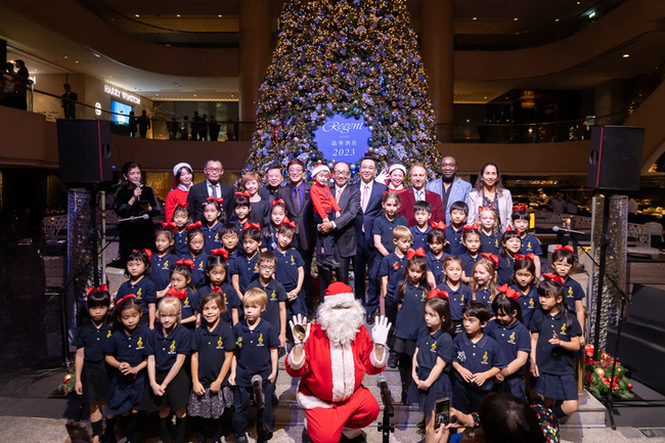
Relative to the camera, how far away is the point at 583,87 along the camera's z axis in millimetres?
18078

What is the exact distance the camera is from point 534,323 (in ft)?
12.0

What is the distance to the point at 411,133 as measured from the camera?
305 inches

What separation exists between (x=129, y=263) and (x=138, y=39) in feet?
49.5

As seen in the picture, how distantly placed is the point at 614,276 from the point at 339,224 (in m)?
3.37

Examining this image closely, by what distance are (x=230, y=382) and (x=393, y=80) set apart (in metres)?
6.07

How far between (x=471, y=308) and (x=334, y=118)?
5.00 m

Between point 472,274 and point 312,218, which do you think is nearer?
point 472,274

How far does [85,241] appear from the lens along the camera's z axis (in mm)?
4859

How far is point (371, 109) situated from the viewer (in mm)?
7488

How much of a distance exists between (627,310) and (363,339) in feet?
14.3

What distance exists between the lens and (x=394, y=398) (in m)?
3.92

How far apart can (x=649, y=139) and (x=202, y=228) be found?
480 inches

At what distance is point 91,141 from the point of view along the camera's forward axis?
4.33m

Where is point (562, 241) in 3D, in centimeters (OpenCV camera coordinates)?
(479, 43, 885)

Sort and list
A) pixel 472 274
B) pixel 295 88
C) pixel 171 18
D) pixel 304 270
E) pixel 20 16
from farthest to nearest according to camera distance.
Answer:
pixel 171 18 → pixel 20 16 → pixel 295 88 → pixel 304 270 → pixel 472 274

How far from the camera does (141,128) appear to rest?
15.0m

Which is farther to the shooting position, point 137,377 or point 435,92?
point 435,92

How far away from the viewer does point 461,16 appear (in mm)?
16781

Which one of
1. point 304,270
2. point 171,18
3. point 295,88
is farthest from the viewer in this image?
point 171,18

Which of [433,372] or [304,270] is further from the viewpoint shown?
[304,270]

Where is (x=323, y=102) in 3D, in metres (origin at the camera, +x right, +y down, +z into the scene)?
(-0.15, -2.10, 7.51)

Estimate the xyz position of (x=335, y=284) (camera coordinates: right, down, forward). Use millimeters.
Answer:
(19, 471, 3150)
